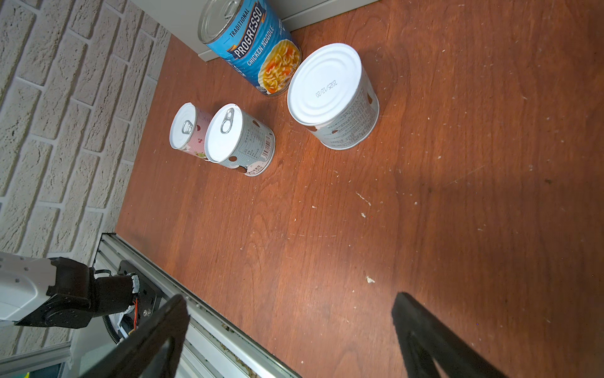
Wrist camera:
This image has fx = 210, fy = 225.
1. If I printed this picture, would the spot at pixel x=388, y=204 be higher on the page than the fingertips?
yes
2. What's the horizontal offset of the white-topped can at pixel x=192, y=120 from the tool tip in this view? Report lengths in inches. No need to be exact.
6 in left
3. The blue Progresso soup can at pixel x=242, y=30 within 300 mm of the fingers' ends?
yes
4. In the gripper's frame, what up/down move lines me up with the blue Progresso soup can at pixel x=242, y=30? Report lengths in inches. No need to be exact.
5 in up
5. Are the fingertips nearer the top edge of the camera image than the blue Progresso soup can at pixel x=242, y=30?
no
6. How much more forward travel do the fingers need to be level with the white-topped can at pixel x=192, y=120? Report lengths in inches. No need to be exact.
11 in
